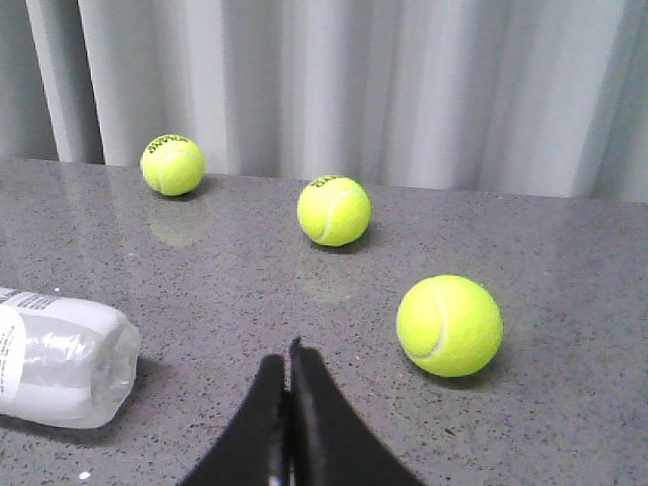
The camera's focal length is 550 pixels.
Question: How wide is the tennis ball near (x=449, y=318), for grasping purposes? Use a full sentence.
Answer: To fit around the tennis ball near (x=449, y=318), the fingers should spread 0.065 meters.

